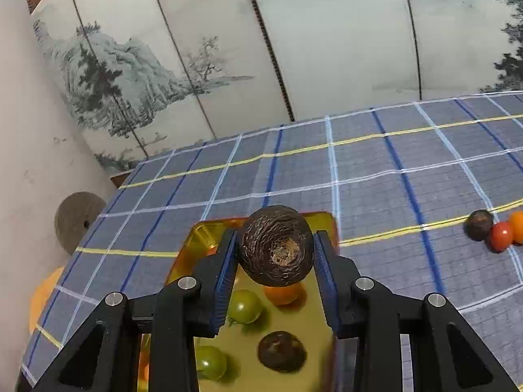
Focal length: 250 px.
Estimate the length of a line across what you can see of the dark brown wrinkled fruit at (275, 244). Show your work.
Physical size ≈ 3.8 cm
Edges: (275, 205), (275, 286)
Size in pixels = 286 - 205 = 81 px
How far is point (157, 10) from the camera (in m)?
0.867
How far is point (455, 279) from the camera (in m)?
0.182
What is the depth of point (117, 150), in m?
1.398
